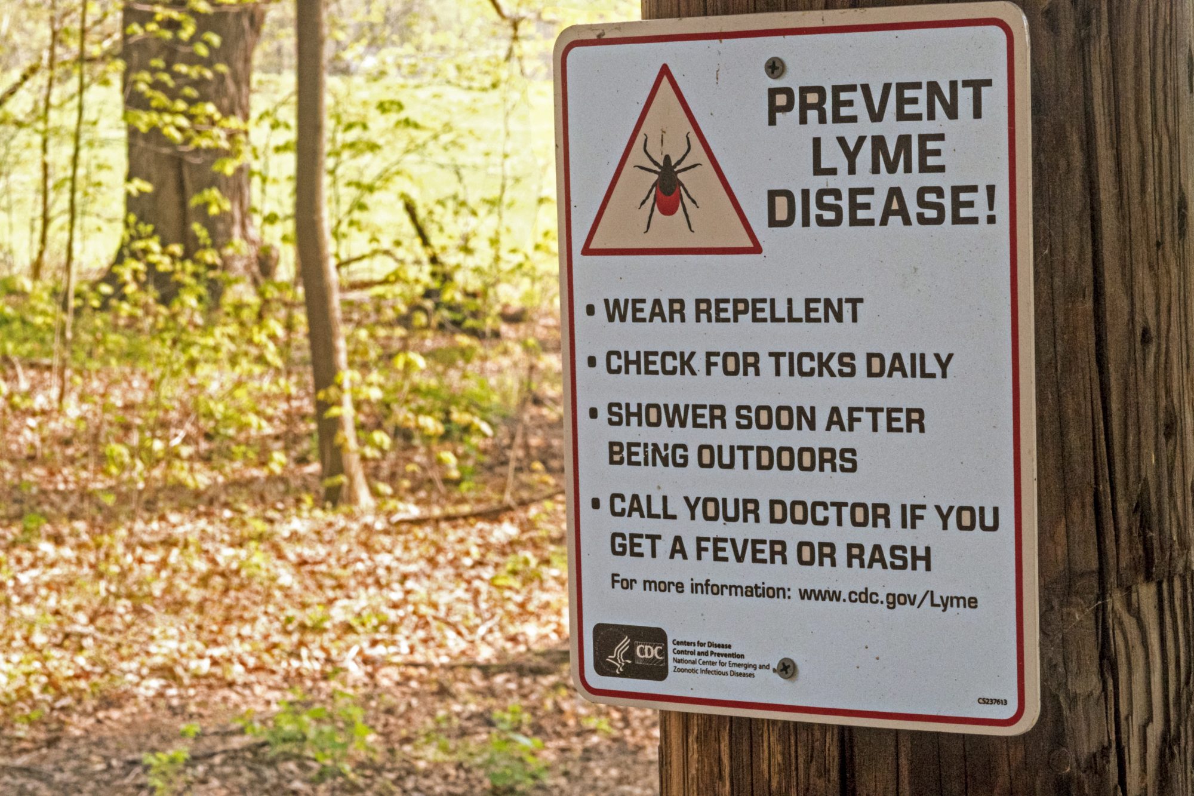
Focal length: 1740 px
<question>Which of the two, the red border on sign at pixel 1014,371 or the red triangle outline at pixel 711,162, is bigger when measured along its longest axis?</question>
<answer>the red border on sign</answer>
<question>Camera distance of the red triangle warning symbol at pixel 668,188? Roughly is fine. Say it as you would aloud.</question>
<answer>one thousand one hundred forty-two millimetres</answer>
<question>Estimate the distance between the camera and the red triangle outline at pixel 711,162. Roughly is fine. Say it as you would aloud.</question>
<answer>one thousand one hundred thirty-four millimetres</answer>
